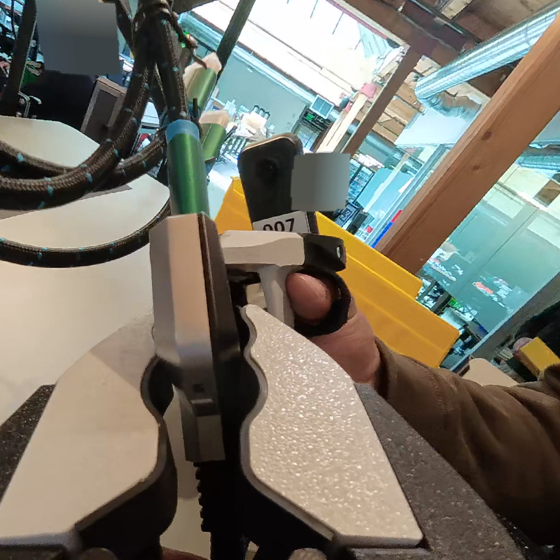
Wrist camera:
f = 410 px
**Question:** Give the depth of point x=118, y=346 relative to the camera.
A. 22 cm B. 33 cm C. 15 cm D. 10 cm
**Answer:** D.

**Question:** Give the depth of point x=33, y=106 relative to the camera.
A. 104 cm B. 181 cm C. 59 cm D. 317 cm
**Answer:** B.

**Question:** Give the depth of point x=462, y=258 relative to the camera.
A. 473 cm B. 1672 cm C. 251 cm D. 889 cm
**Answer:** A.

